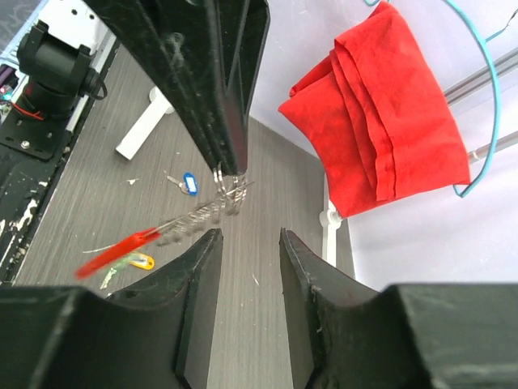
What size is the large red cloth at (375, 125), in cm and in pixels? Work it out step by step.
Physical size ≈ 29.5 cm
Endpoints: (333, 49), (412, 193)
Size in pixels = sqrt((412 - 333)^2 + (193 - 49)^2) = 164 px
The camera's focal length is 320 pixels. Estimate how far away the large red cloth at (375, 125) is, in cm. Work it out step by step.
Distance from the camera = focal length * physical size / size in pixels = 320 * 29.5 / 164 = 57.6 cm
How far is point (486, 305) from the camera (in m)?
0.03
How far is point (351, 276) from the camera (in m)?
0.83
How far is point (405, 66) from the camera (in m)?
0.52
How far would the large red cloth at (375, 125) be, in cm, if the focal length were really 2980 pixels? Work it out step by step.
Distance from the camera = focal length * physical size / size in pixels = 2980 * 29.5 / 164 = 536.0 cm
